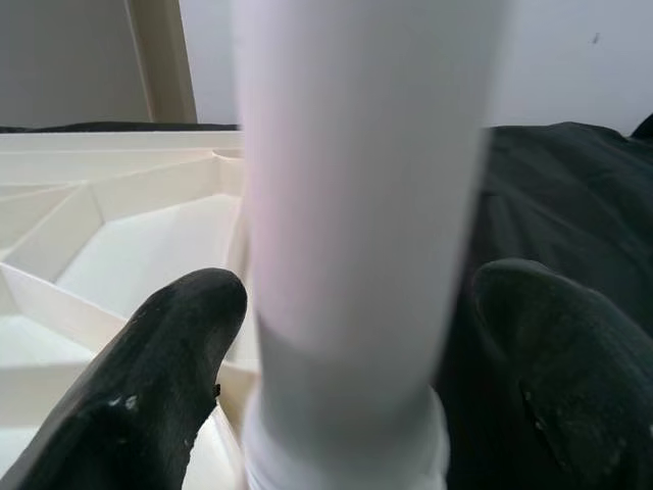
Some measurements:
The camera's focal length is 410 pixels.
the depth at the spot at pixel (173, 346)?
6.6cm
Check: the spot at pixel (174, 395) nearer than 10cm to camera?
Yes
In this picture, how far from the camera is the spot at pixel (567, 373)?
6.8cm
